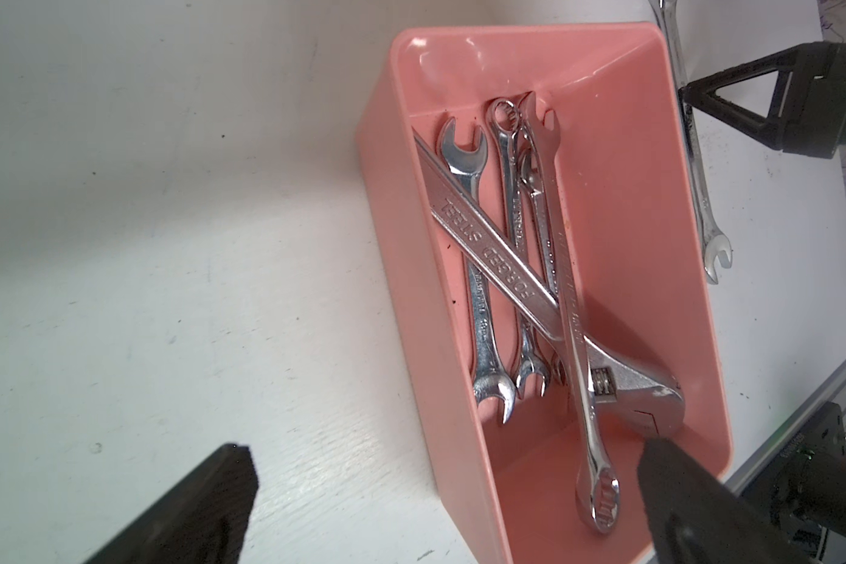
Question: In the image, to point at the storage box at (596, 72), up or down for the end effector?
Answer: up

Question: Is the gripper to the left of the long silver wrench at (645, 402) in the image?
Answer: Yes.

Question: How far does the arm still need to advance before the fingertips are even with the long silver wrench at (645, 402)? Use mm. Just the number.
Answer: 110

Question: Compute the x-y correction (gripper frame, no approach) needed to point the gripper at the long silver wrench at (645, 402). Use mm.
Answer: 115 right and 108 down

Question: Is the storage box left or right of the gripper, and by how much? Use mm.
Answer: 90 right

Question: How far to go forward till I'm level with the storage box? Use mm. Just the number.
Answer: 205

